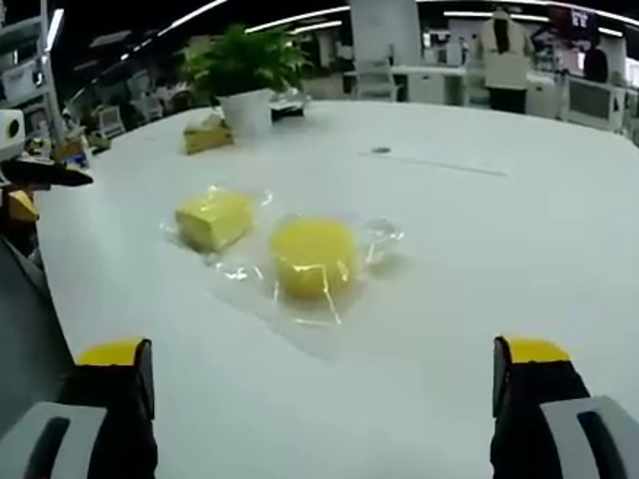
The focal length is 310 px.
**From the camera, how far is the squarish yellow silicone block at column 217, row 219?**
Approximately 33.6 centimetres.

**Determine the physical width of the rounder yellow silicone block at column 313, row 252.**
Approximately 6.9 centimetres.

**how far away is the rounder yellow silicone block at column 313, row 252 from the camera in this shot**
Approximately 26.1 centimetres.

